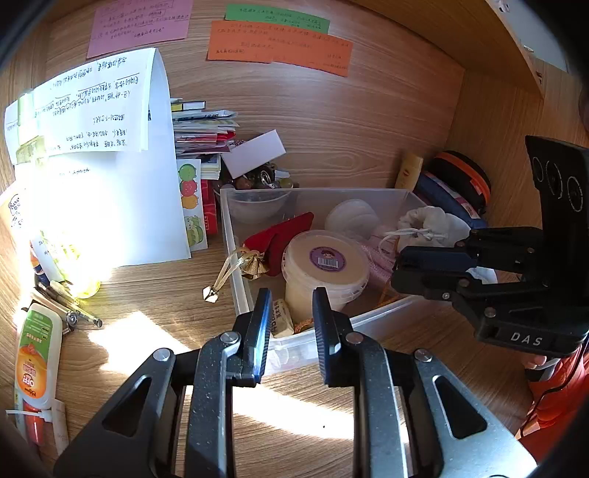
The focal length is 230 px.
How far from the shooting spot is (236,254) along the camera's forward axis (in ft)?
0.491

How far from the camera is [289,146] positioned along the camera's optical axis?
0.328 metres

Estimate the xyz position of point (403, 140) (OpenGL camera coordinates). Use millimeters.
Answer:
(228, 207, -391)

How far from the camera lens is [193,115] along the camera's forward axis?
0.190 m

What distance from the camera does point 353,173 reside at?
399 mm

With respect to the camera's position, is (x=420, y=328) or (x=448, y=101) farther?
(x=448, y=101)

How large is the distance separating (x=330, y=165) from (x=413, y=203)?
0.157 metres

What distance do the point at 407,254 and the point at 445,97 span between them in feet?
1.575

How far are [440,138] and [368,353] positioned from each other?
1.877 ft

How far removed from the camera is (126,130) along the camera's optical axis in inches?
3.57

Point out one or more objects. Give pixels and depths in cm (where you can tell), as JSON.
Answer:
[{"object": "clear plastic bin", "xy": [236, 279]}, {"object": "purple label", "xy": [326, 268], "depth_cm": 16.2}, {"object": "white drawstring bag", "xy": [431, 224]}, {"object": "tube", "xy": [37, 353]}, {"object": "white card", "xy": [254, 153], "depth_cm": 24.7}, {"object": "red pouch", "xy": [284, 235], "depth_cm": 18.5}]

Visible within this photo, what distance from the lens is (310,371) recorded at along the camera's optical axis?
166 mm

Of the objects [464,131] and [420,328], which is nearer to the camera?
[420,328]

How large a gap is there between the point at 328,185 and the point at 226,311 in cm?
29.0

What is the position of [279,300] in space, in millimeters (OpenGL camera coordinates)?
(-12, -54, -201)

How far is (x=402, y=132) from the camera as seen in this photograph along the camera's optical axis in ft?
1.244

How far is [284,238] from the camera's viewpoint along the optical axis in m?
0.186

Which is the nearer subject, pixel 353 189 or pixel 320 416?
pixel 320 416
